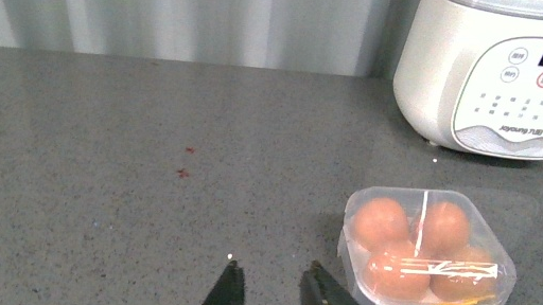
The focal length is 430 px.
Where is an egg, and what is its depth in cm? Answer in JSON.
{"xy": [381, 220], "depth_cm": 30.8}
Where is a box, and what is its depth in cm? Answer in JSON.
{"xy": [420, 252], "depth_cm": 28.0}
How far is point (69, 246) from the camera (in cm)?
34.4
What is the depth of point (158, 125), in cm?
53.2
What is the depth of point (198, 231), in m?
0.371
